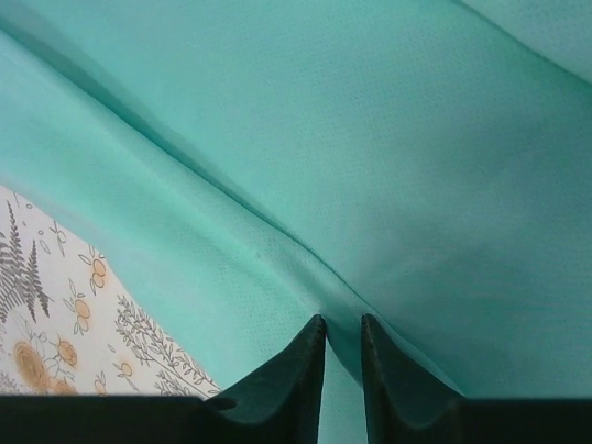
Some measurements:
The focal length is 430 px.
Exercise: find the lateral displacement from the fingertips to the cloth at (472, 173). Answer: 0.036 m to the right
